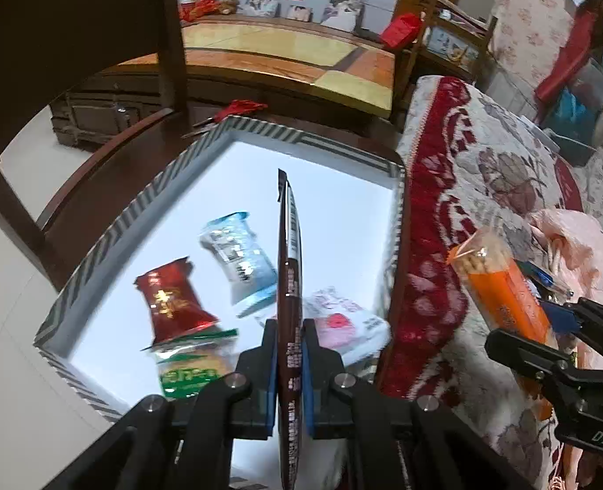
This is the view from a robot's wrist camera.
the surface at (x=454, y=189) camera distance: 378 mm.
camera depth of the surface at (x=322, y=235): 256 mm.
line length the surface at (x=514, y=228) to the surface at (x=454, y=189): 142 mm.
